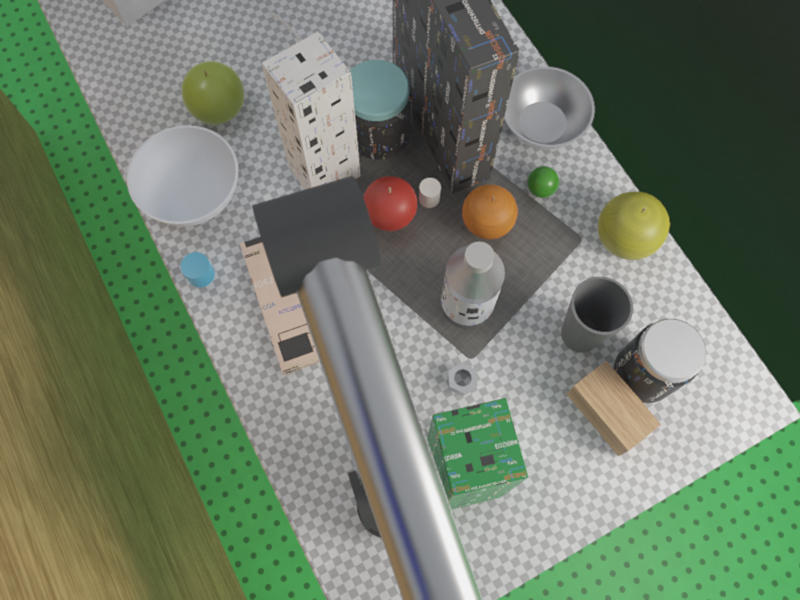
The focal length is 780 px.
Estimate the distance from the camera to the bottle @ column 471, row 285. Use cm. No need to be exact. Just the number.
=> 82
Looking at this photo, is the box @ column 314, row 111 farther from the camera than the surface at column 162, row 124?
=> No
Estimate the distance from the camera to the nut @ column 467, row 371. Use cm. No need to be exact. Just the number.
=> 90
Say the depth of the surface at column 568, row 347. Use cm. No need to be exact. Just the number.
=> 92
